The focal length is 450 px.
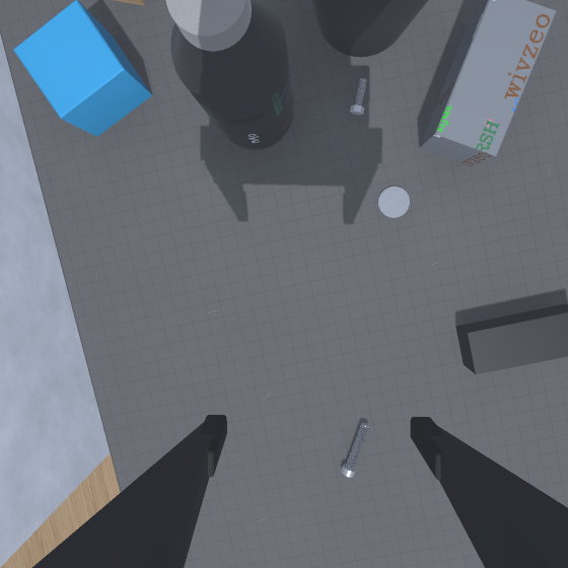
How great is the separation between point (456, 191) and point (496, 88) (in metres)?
0.067

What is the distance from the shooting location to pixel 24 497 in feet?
1.994

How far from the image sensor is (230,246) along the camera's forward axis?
1.038 feet

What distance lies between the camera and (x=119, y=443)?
0.334 meters

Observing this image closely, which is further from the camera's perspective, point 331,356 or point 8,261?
point 8,261

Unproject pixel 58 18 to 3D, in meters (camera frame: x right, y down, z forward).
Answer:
(-0.131, -0.154, 0.262)

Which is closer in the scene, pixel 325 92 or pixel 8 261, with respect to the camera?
pixel 325 92

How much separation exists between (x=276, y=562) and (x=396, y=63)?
364mm

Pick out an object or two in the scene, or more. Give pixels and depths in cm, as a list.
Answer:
- bottle (235, 66): 19.0 cm
- coin (394, 202): 30.5 cm
- bolt (355, 451): 31.7 cm
- cube (82, 70): 26.4 cm
- block (514, 340): 28.7 cm
- box (487, 80): 25.8 cm

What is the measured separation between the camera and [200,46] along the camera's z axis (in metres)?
0.175

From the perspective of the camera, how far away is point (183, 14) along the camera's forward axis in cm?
16.5

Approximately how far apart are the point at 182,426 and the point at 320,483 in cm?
10.9

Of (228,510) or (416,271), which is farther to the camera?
(228,510)

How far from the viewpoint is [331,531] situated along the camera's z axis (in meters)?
0.331

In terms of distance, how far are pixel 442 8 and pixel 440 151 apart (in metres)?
0.094

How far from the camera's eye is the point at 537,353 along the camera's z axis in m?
0.287

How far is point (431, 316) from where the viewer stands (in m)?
0.312

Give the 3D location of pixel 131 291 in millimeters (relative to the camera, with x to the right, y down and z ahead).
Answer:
(-110, 5, 323)
